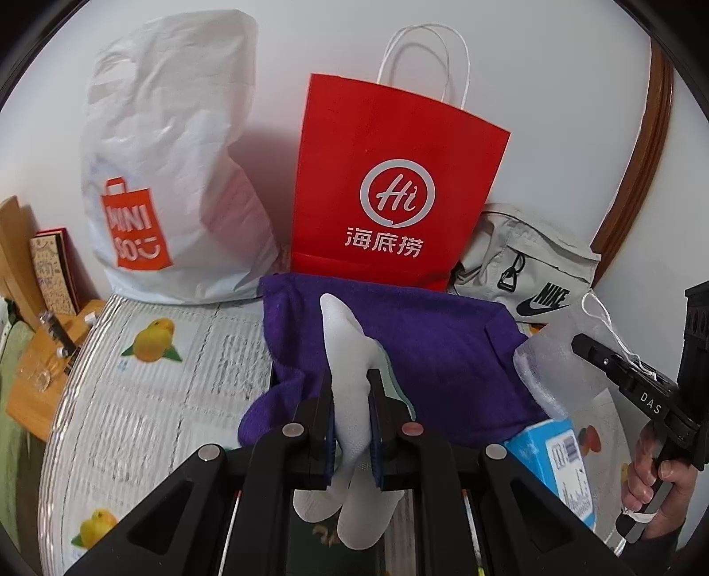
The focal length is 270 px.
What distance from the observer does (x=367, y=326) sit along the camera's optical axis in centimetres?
34.0

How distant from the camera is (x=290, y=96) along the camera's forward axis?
0.280 metres

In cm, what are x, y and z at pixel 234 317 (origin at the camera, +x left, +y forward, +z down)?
(14.1, 31.2, 1.2)

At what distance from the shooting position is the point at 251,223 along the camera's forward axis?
0.277m

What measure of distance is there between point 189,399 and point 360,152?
30.5 centimetres

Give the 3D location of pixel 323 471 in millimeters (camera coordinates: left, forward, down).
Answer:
(7, 64, 44)

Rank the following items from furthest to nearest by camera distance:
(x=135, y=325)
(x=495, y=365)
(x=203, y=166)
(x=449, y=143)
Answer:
(x=495, y=365), (x=135, y=325), (x=449, y=143), (x=203, y=166)

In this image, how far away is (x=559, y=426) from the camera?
0.713ft

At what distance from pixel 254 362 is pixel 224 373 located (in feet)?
0.118

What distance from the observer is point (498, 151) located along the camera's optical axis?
0.240 meters

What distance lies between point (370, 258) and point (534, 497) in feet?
1.055

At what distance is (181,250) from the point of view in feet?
0.719

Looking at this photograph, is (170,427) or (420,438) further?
(170,427)

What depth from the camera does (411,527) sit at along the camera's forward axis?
185mm

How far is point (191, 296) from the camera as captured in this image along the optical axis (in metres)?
0.274

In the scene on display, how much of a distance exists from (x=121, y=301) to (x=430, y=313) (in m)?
0.444

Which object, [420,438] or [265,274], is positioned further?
[265,274]
